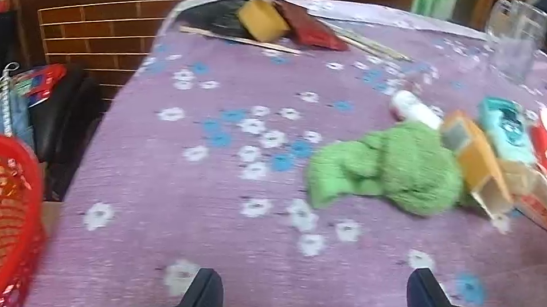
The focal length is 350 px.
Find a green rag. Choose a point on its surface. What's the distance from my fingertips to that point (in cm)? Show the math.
Where the fingertips would meet: pixel (314, 274), depth: about 13.1 cm
Green rag: pixel (402, 163), depth: about 24.0 cm
Ahead = object depth - fingertip depth = 24.0 - 13.1 = 10.9 cm
Right of the fingertips: about 6.1 cm
Down from the fingertips: about -4.8 cm
Straight-line distance = sqrt(ahead^2 + right^2 + down^2) = sqrt(10.9^2 + 6.1^2 + (-4.8)^2) = 13.4 cm
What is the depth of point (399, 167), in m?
0.241
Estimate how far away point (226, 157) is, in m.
0.290
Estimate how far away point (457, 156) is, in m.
0.281
